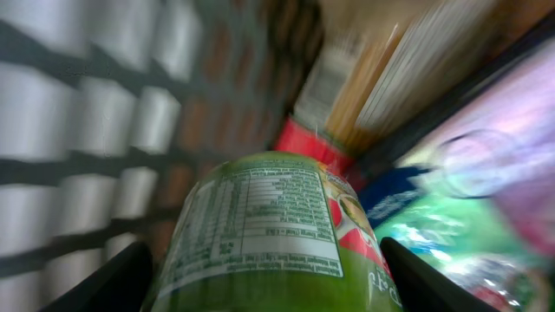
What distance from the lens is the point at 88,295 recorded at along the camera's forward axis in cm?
6.2

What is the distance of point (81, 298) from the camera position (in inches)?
2.41

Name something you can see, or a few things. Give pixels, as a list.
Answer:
- lattice wall (87,130)
- green labelled bottle (259,226)
